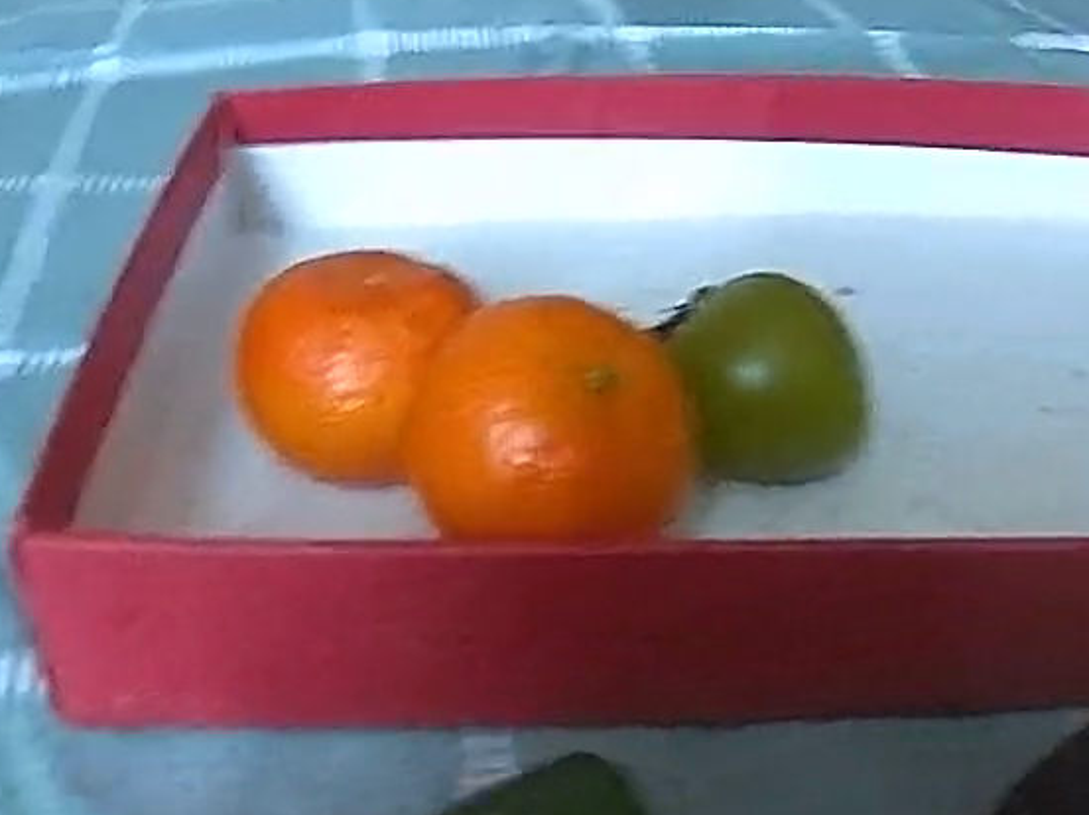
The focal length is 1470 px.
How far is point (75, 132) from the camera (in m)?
0.415
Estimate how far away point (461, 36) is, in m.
0.480
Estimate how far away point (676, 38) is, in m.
0.480
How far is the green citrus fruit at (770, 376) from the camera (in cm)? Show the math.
True size: about 3.5 cm
Opposite edges: (740, 278), (804, 481)
Apparent size = sqrt((804 - 740)^2 + (481 - 278)^2) = 213 px
Distance from the camera = focal length * true size / apparent size = 1470 * 3.5 / 213 = 24.2 cm
